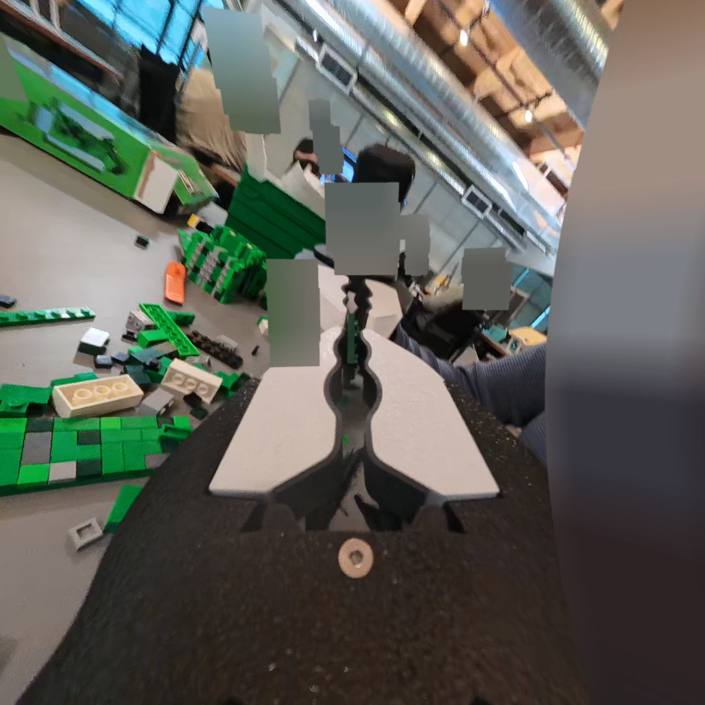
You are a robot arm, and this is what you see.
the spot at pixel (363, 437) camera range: 11.0 in.
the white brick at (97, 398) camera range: 5.8 in.
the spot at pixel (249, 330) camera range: 12.5 in.
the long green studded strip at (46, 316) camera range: 6.9 in.
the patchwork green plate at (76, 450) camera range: 5.0 in.
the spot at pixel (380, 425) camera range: 3.1 in.
